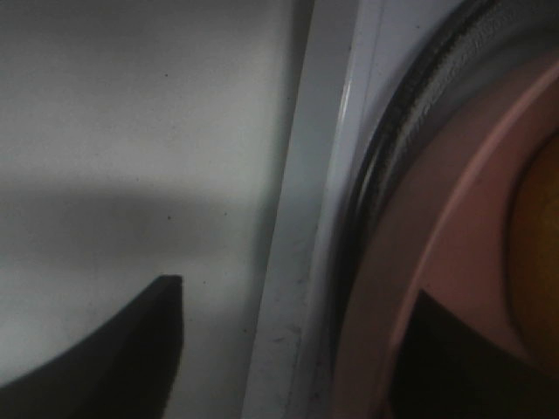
Query: what depth is the spot at pixel (204,159) at
Result: Approx. 6.7 inches
Query: What distance separates the spot at pixel (52,335) from the spot at pixel (230,13)?
Result: Approx. 5.2 inches
Query: i need the depth for the spot at pixel (545,390)
Result: Approx. 2.6 inches
